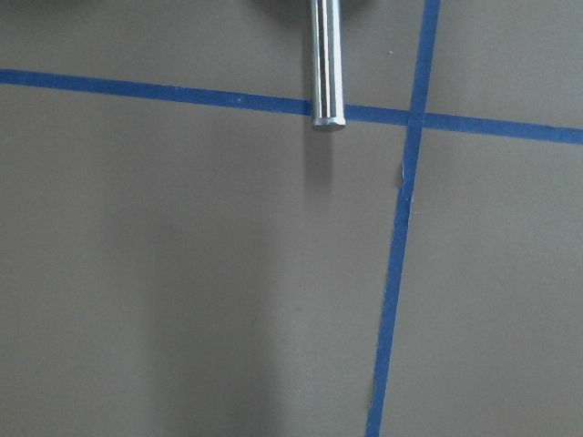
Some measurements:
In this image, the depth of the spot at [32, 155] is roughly 11.5 in.
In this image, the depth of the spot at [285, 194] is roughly 11.3 in.
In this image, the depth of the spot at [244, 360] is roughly 11.8 in.
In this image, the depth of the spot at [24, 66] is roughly 11.3 in.
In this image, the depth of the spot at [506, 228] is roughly 11.2 in.
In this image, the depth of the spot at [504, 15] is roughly 10.7 in.
